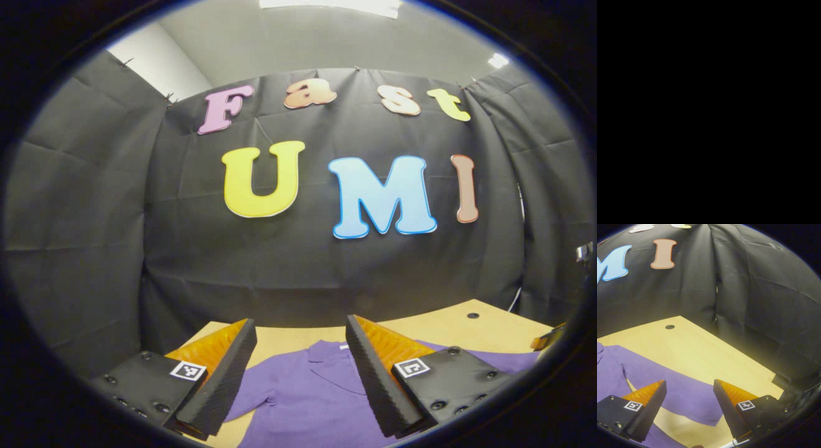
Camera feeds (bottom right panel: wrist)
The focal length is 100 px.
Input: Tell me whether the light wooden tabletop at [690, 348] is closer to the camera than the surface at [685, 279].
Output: Yes
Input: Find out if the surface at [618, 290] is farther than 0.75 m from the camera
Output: No
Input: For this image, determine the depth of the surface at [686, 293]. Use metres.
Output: 0.572 m
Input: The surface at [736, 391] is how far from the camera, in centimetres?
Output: 10.7 cm
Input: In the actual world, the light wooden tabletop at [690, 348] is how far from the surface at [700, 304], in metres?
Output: 0.400 m
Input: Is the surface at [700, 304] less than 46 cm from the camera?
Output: No
